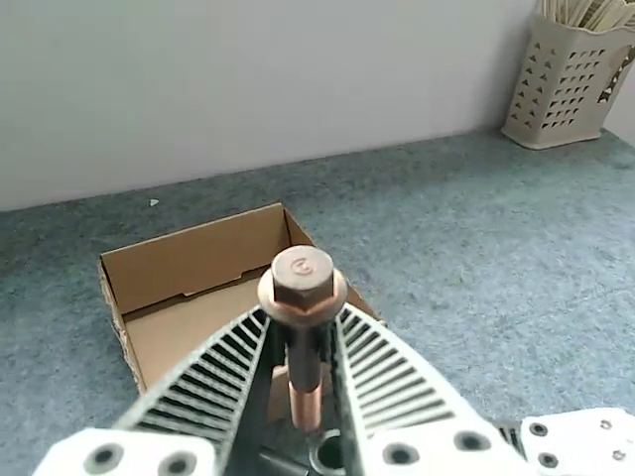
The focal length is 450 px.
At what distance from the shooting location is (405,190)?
0.52 metres

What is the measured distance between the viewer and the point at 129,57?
1.357 ft

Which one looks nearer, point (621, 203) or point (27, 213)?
point (27, 213)

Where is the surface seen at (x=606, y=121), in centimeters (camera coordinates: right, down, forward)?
(47.2, -18.8, 73.1)

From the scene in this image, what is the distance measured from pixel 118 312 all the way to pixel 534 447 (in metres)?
0.27

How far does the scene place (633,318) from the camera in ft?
1.25

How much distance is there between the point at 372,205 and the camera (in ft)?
1.61

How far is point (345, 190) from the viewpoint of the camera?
510 mm

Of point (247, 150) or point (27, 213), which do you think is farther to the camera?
point (247, 150)

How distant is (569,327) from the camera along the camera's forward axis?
14.50 inches

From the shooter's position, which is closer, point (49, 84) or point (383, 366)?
point (383, 366)

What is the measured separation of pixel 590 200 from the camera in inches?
20.73

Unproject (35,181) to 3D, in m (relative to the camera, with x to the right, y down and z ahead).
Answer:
(-0.277, -0.054, 0.441)

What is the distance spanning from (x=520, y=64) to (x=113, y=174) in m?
0.54

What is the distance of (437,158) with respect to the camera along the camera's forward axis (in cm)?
58.7

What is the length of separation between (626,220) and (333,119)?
1.148ft

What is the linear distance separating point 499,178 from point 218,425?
539mm
